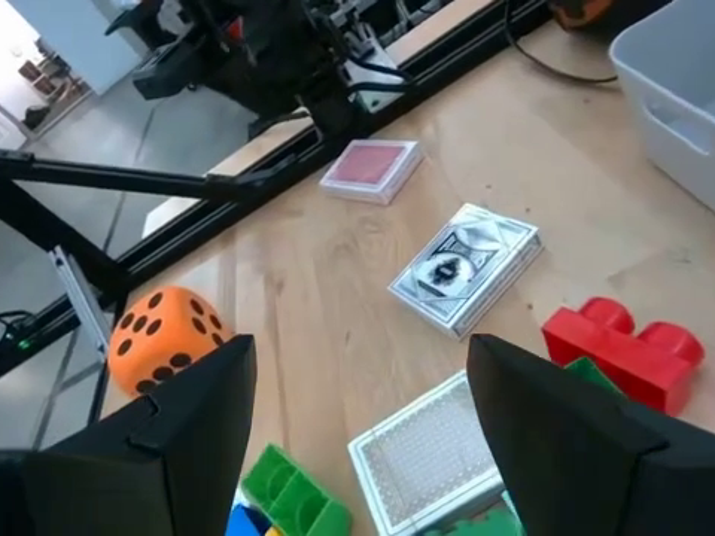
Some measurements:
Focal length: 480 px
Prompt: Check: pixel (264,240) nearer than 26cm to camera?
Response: no

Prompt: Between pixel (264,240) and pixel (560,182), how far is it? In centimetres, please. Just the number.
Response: 30.0

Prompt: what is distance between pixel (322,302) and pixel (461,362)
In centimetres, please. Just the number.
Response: 14.3

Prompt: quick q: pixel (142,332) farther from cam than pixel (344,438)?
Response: yes

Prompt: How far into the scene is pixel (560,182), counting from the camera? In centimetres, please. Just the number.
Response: 36.5

